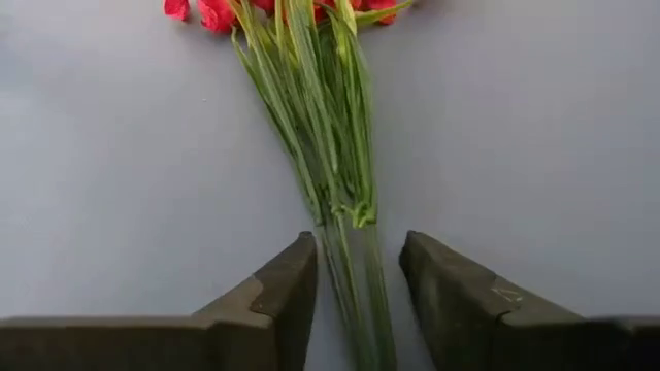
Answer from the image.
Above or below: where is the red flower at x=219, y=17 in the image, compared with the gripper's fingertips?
In the image, the red flower at x=219, y=17 is above the gripper's fingertips.
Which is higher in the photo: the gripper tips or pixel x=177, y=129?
Pixel x=177, y=129 is higher in the photo.
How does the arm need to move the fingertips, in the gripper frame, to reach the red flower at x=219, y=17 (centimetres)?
It needs 6.2 centimeters left, 7.7 centimeters up and 7.2 centimeters forward.
